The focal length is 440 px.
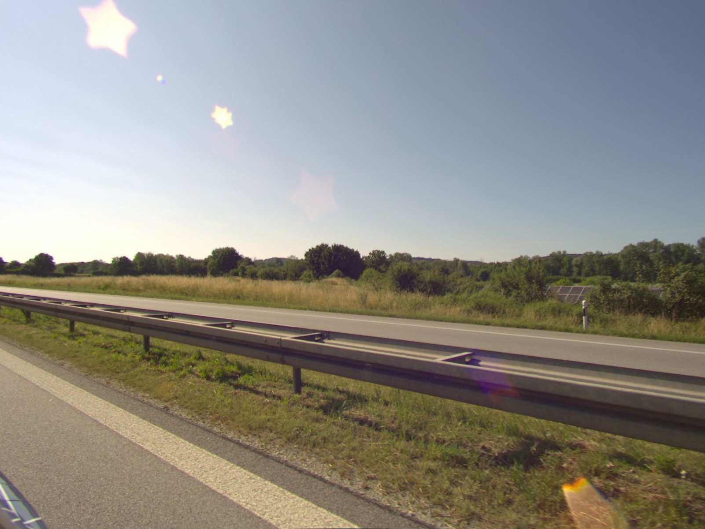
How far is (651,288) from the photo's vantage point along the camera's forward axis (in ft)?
71.2

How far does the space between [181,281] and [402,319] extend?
94.6 ft

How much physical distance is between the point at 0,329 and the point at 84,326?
6.51ft

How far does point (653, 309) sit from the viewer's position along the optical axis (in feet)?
72.6

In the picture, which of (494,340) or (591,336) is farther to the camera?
(591,336)

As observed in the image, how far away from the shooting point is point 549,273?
26.7m

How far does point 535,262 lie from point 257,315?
1737 centimetres

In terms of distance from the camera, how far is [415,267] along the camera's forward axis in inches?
1234

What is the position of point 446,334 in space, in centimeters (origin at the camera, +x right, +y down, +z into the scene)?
(253, 183, 1184)

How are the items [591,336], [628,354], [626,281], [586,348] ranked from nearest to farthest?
[628,354] → [586,348] → [591,336] → [626,281]

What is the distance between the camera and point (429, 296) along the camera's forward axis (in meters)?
26.8

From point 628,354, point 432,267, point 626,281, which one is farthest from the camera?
point 432,267

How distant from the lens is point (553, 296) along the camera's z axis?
2430cm

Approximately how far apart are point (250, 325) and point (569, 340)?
28.6ft

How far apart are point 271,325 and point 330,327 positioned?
181 cm

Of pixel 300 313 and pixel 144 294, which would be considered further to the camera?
pixel 144 294

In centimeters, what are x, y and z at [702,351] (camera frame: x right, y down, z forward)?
(761, 183, 968)

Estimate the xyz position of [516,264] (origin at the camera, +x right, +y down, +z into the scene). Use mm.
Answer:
(9890, -14, 26722)

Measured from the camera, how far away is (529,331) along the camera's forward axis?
43.7 ft

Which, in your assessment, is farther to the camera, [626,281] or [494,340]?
[626,281]

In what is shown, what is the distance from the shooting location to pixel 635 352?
9371 millimetres

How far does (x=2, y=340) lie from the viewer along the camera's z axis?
9.28 metres

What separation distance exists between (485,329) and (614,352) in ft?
15.6
